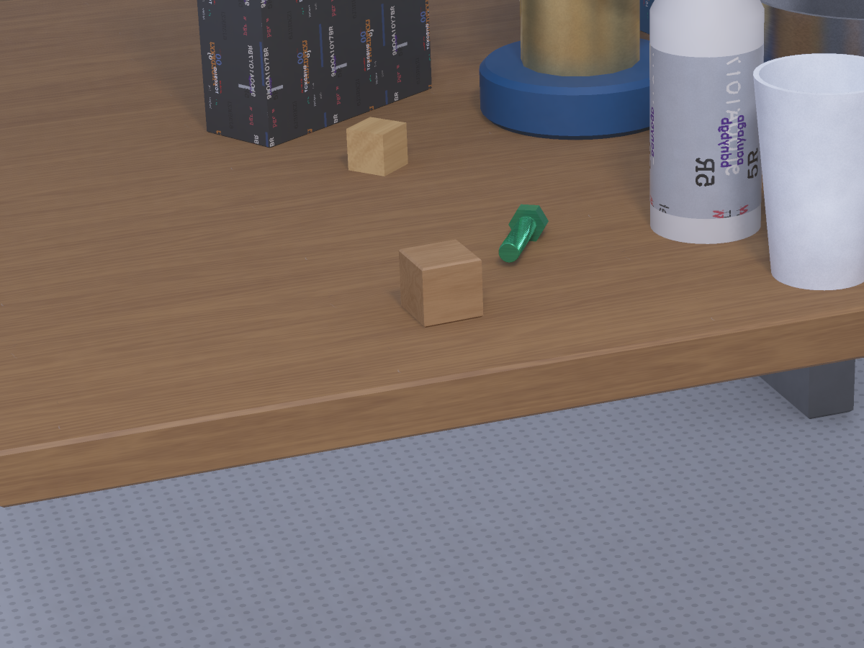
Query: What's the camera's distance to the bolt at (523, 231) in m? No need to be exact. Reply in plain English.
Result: The estimated depth of the bolt at (523, 231) from the camera is 1.4 m.
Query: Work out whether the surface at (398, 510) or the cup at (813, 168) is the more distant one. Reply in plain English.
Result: Seen from the camera, of the surface at (398, 510) and the cup at (813, 168) the further one is the surface at (398, 510).
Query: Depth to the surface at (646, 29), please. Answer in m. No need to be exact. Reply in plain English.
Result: The surface at (646, 29) has a depth from the camera of 1.8 m.
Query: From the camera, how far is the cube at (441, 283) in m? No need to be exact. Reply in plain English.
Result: Looking through the camera, the cube at (441, 283) is about 1.3 m away.
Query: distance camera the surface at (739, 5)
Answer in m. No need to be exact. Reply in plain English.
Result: The camera is separated from the surface at (739, 5) by 1.3 m.
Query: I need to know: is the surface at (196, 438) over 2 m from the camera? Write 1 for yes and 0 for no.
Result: 0
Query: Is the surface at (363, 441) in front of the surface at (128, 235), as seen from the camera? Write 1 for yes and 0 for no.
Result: 1
